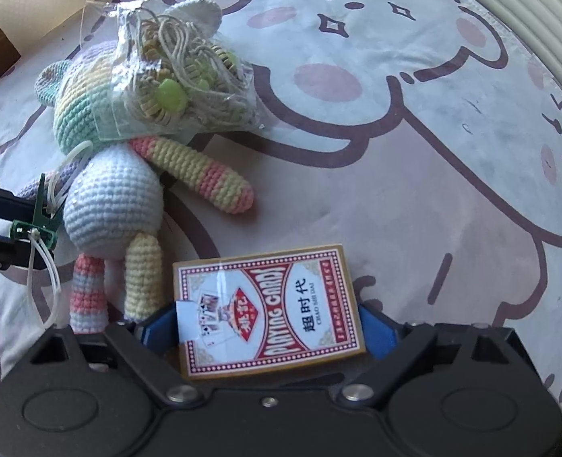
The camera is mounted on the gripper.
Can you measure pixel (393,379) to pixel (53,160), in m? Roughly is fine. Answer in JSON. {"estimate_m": 0.25}
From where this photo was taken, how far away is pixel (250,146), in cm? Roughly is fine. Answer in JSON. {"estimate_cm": 19}
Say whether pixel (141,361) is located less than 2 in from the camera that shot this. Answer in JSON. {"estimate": false}
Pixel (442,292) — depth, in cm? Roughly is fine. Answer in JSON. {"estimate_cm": 17}
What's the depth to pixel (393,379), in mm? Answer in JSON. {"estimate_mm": 59}
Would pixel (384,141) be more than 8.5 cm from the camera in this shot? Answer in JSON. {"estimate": true}
